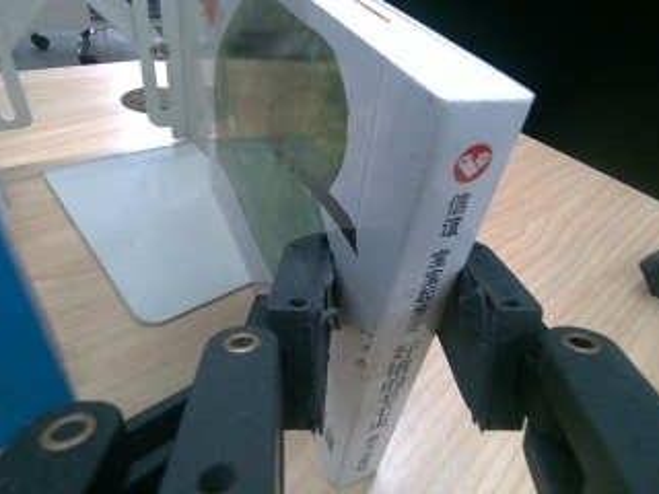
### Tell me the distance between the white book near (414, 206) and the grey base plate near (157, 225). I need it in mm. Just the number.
184

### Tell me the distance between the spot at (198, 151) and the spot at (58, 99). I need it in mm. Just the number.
124

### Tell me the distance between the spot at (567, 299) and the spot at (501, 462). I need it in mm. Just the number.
106

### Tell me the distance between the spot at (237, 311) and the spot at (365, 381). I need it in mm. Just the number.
108

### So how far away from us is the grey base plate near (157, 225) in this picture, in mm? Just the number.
223

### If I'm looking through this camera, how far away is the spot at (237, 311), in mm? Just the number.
190

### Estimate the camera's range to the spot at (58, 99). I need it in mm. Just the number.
318

